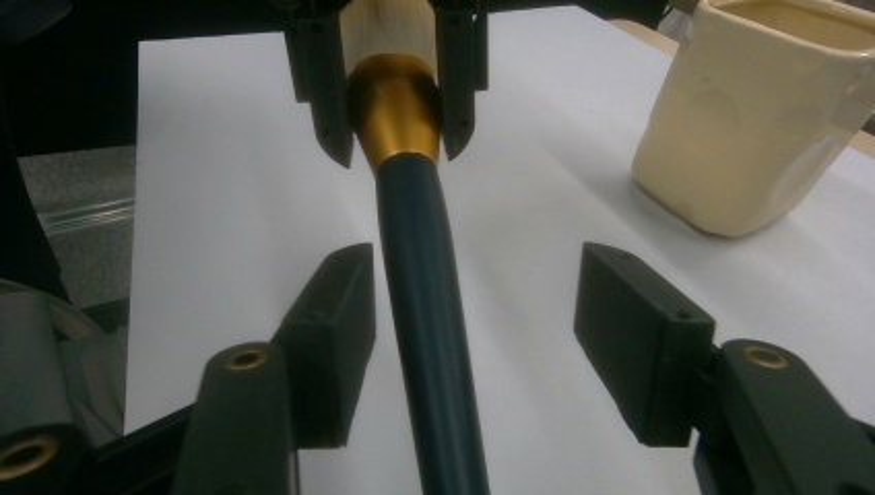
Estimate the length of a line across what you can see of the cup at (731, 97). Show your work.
Real span ≈ 9.3 cm
Edges: (668, 70), (843, 146)
Span in pixels = √((843 − 668)² + (146 − 70)²) = 191 px
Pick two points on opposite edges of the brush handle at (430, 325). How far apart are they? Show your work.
Real span ≈ 1.4 cm
Edges: (397, 331), (463, 320)
Span in pixels = √((463 − 397)² + (331 − 320)²) = 67 px
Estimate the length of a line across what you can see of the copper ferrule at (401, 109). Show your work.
Real span ≈ 2.4 cm
Edges: (351, 116), (439, 104)
Span in pixels = √((439 − 351)² + (116 − 104)²) = 89 px
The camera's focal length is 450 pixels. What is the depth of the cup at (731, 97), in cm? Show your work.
Distance = focal length × real span ÷ span in pixels = 450 × 9.3 ÷ 191 = 21.9 cm
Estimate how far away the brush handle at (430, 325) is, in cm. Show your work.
Distance = focal length × real span ÷ span in pixels = 450 × 1.4 ÷ 67 = 9.4 cm
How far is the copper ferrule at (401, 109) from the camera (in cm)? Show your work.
Distance = focal length × real span ÷ span in pixels = 450 × 2.4 ÷ 89 = 12.1 cm
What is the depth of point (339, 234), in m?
0.243
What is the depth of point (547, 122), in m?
0.343
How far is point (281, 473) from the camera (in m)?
0.049
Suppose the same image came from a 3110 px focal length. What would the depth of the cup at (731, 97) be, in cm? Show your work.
Distance = focal length × real span ÷ span in pixels = 3110 × 9.3 ÷ 191 = 151.4 cm
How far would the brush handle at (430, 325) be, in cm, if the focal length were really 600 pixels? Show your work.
Distance = focal length × real span ÷ span in pixels = 600 × 1.4 ÷ 67 = 12.5 cm
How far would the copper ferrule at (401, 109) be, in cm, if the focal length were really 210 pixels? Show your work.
Distance = focal length × real span ÷ span in pixels = 210 × 2.4 ÷ 89 = 5.7 cm
